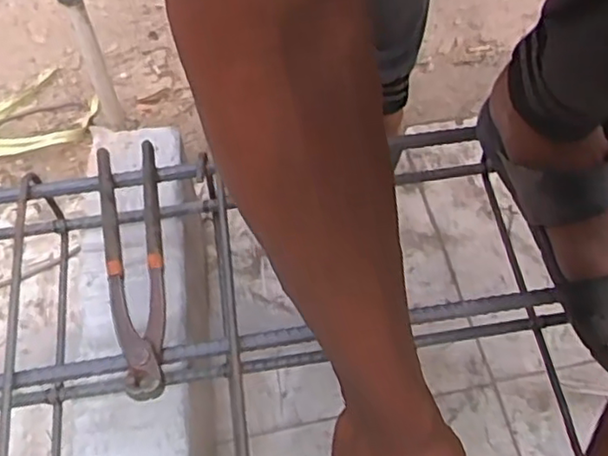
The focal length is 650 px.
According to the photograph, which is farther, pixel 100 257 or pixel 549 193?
pixel 100 257

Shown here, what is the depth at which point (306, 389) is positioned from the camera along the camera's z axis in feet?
2.41

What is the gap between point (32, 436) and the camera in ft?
2.32

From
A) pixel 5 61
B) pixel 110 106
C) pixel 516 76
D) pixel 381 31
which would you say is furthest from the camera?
pixel 5 61

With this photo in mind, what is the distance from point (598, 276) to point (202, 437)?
0.46 metres

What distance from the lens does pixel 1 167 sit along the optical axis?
904 millimetres

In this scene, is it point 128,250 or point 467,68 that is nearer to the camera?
point 128,250

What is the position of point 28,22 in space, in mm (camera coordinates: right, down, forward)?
(-479, -356, 1107)

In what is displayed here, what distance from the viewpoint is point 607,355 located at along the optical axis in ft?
1.53

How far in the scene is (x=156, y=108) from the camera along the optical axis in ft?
3.28

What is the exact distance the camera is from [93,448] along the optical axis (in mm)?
524

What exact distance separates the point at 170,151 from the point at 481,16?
2.229 ft

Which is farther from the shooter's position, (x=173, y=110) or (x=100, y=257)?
(x=173, y=110)

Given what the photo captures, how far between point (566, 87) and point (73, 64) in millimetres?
868

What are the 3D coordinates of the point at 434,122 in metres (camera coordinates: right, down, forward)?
(0.188, -0.151, 0.934)

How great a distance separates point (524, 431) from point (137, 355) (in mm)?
456

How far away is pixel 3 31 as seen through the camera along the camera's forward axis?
3.615ft

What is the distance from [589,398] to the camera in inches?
28.69

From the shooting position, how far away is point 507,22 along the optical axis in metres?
1.09

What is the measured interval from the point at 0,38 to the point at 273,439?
83.5cm

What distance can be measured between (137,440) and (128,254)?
0.17 meters

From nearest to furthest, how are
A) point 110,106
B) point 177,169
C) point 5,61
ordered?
point 177,169 < point 110,106 < point 5,61

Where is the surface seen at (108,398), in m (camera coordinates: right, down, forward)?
(-0.168, 0.147, 0.552)
